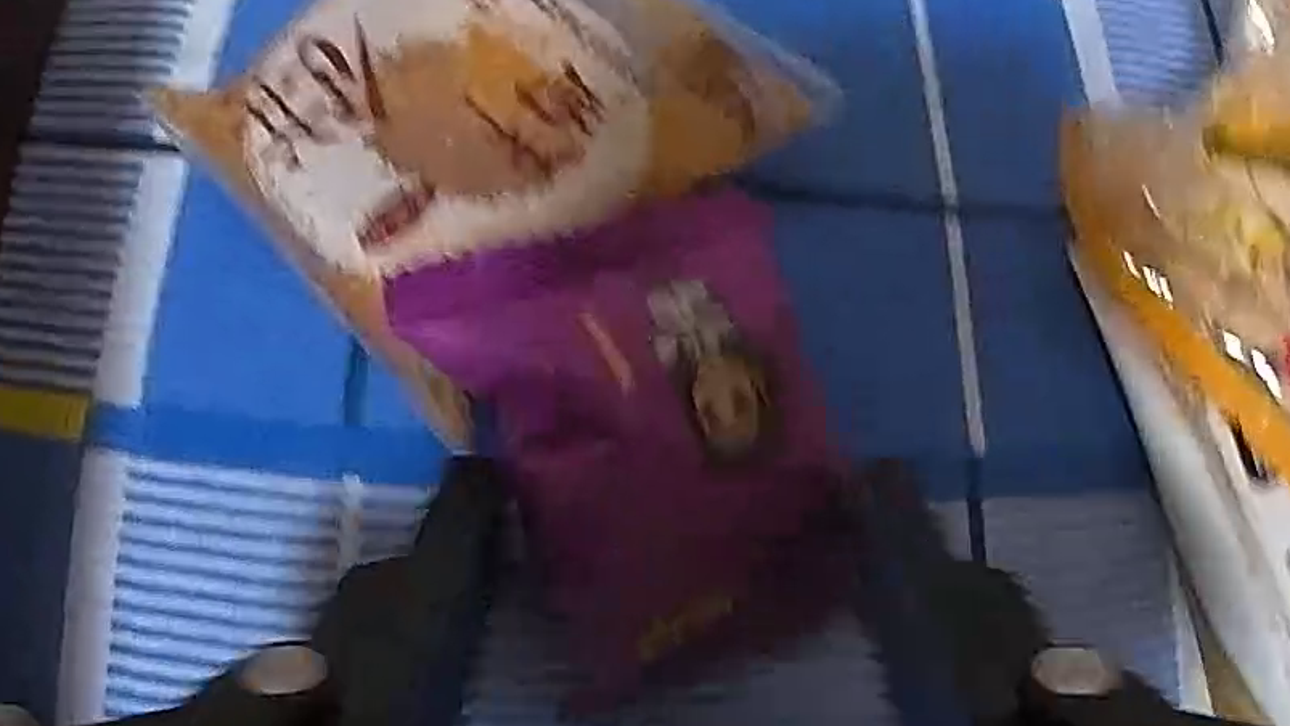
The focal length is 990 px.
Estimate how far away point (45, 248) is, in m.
0.135
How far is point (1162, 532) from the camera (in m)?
0.146
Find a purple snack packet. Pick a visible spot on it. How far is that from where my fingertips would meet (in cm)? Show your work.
Where the fingertips would meet: pixel (672, 474), depth ≈ 13.1 cm
Purple snack packet: pixel (630, 354), depth ≈ 11.8 cm
Ahead = object depth - fingertip depth = 11.8 - 13.1 = -1.3 cm
Right of the fingertips ≈ -0.5 cm
Down from the fingertips ≈ -1.8 cm
Distance = √(ahead² + right² + down²) = √((-1.3)² + (-0.5)² + (-1.8)²) = 2.3 cm
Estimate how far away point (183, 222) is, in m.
0.142
